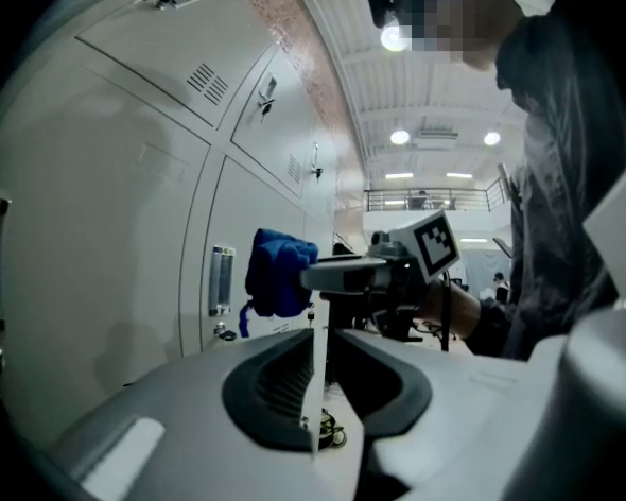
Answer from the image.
For point (300, 124) versus point (175, 260), the deeper object is point (300, 124).
Along the camera's viewing axis, point (303, 214) is 478 mm out.
The camera is separated from point (419, 157) by 3712 mm.
